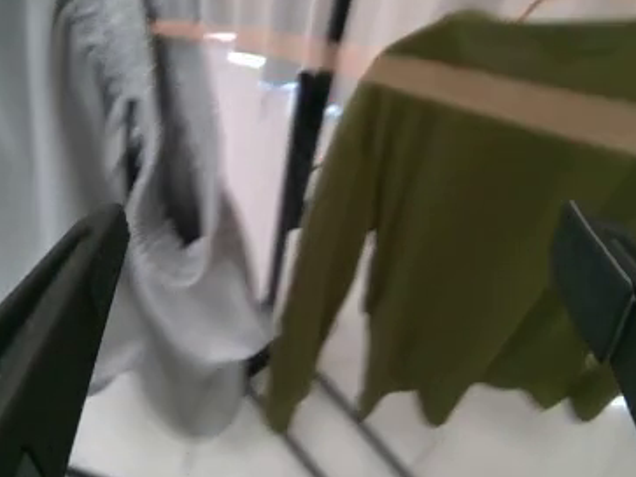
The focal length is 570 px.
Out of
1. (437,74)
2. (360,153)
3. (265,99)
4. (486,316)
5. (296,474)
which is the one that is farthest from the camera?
(265,99)

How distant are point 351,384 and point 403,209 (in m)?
0.815

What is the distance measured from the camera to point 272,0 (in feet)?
5.624

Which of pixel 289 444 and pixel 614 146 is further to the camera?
pixel 289 444

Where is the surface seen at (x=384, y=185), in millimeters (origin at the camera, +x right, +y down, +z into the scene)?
(61, -50, 526)

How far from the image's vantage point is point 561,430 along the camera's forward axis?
1.284m

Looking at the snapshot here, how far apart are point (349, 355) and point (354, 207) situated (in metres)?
0.838

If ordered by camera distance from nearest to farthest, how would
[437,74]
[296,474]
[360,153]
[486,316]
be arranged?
[437,74], [360,153], [486,316], [296,474]

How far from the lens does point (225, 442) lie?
3.774ft

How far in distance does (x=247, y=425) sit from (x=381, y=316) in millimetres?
626

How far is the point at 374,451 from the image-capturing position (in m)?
1.191

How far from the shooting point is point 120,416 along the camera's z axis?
114.4 cm

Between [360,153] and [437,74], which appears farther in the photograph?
[360,153]

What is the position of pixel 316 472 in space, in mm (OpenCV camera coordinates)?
(-4, 474, 1149)

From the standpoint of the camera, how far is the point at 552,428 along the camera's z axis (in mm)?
1283

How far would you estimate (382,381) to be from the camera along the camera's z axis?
0.784 m

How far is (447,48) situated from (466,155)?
10.3 centimetres

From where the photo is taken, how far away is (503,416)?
1287mm

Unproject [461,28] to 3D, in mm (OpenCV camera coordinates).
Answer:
(97, -143, 385)

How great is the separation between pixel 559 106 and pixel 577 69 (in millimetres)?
31

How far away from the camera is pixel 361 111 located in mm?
460

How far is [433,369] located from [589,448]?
30.04 inches
